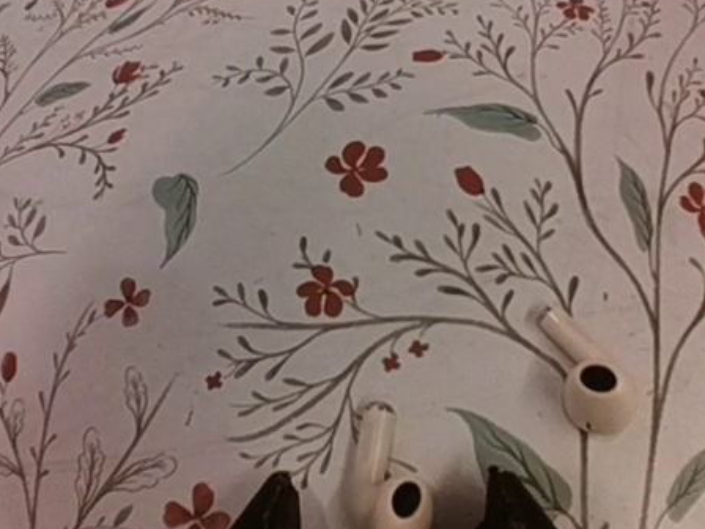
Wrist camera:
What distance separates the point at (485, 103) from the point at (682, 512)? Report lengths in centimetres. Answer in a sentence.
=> The direct distance between the point at (485, 103) and the point at (682, 512) works out to 12 centimetres.
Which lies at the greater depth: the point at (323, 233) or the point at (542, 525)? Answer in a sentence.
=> Looking at the point at (323, 233) and the point at (542, 525), the one further back is the point at (323, 233).
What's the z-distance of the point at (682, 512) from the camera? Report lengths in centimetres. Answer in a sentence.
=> The z-distance from the camera to the point at (682, 512) is 9 centimetres.
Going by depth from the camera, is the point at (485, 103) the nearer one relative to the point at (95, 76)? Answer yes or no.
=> yes
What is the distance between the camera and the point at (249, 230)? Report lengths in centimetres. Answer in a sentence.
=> In this image, the depth of the point at (249, 230) is roughly 13 centimetres.
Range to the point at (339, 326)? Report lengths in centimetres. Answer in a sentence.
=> Relative to the camera, the point at (339, 326) sits at a depth of 12 centimetres.
